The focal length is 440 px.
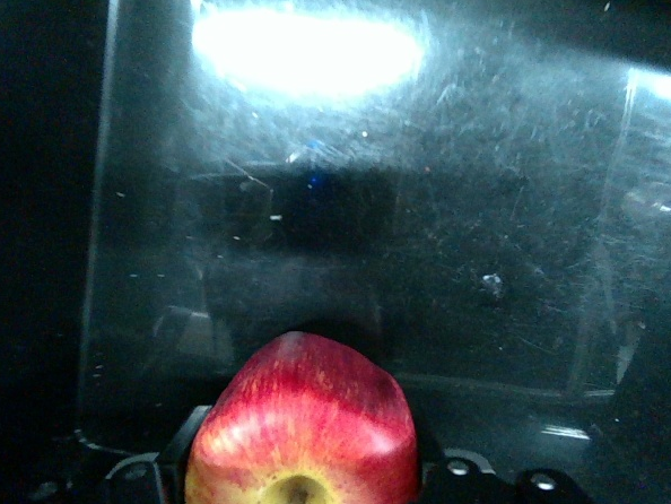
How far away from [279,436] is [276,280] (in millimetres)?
64

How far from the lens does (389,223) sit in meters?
0.161

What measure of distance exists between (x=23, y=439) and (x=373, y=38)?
0.620ft

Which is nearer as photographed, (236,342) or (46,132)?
(46,132)

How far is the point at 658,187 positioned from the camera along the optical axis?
157 millimetres

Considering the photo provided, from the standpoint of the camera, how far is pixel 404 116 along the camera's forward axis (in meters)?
0.150

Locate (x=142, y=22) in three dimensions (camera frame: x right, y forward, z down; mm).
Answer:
(-62, 142, -74)

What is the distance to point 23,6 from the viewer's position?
12.1cm

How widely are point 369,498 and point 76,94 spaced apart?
15.2 centimetres

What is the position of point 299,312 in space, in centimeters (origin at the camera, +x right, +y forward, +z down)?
(-1.4, 17.1, 2.4)

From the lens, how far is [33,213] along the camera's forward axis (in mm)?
139

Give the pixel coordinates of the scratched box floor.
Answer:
(424,242)

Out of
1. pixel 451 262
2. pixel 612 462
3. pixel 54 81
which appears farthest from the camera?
pixel 612 462

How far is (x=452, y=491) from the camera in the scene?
101mm

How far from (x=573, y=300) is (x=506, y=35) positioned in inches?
3.96

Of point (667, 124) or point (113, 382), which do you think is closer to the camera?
point (667, 124)

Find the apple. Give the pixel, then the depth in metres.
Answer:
(302,434), 0.118 metres

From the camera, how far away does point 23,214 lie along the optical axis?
135mm

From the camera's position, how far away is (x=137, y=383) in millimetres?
179
